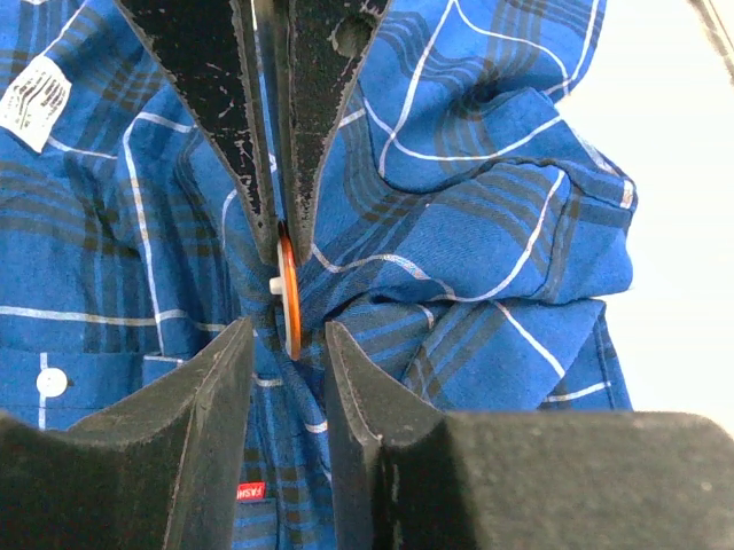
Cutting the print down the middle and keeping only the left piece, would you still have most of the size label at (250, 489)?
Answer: yes
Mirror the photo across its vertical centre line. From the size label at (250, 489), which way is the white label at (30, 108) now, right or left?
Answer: right
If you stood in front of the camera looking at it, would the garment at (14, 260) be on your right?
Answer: yes
